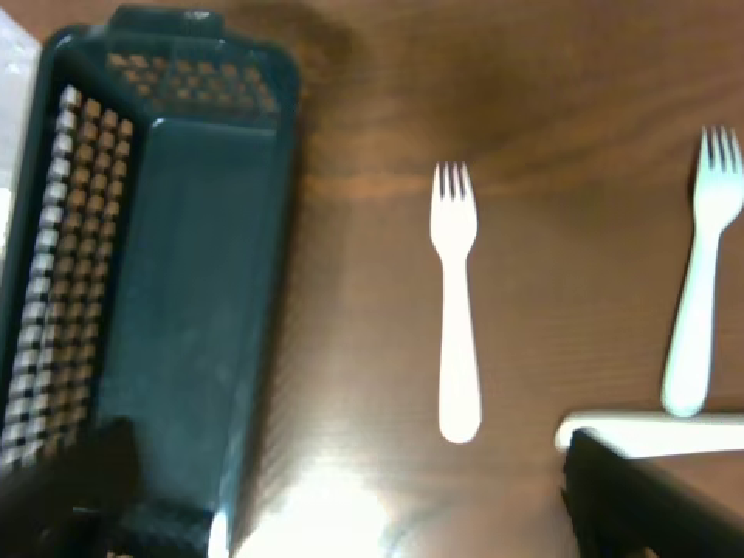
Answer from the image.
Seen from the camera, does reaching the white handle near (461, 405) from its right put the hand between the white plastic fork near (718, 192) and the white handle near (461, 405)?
Yes.
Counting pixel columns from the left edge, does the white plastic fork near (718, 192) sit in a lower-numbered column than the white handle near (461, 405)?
No.
